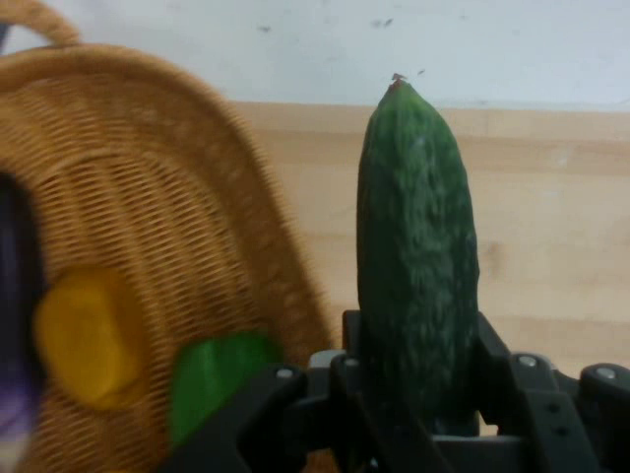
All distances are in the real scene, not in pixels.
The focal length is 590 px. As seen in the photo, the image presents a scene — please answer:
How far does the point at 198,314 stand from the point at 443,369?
0.27m

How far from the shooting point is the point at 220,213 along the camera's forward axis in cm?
39.8

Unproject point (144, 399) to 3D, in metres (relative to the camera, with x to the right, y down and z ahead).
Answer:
(-0.109, 0.104, 0.382)

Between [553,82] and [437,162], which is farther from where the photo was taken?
[553,82]

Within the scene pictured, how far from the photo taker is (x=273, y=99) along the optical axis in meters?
0.43

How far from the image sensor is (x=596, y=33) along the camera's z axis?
0.42 metres

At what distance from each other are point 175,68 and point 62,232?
13.3 centimetres

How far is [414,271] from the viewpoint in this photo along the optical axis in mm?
145

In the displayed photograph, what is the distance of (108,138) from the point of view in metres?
0.41

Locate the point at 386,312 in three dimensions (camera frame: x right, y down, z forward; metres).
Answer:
(0.018, 0.019, 0.149)

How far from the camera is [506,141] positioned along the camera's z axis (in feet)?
1.36

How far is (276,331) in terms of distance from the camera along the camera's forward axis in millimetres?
374

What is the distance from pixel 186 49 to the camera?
0.44 m

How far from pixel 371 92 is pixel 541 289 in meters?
0.18

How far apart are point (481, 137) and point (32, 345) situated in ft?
1.05

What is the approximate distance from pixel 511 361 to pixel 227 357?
0.23 m

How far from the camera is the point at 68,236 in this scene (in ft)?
1.30

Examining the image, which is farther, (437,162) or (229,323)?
(229,323)

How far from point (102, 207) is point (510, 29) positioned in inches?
12.14

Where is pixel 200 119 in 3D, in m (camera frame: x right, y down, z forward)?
(-0.073, -0.073, 0.376)
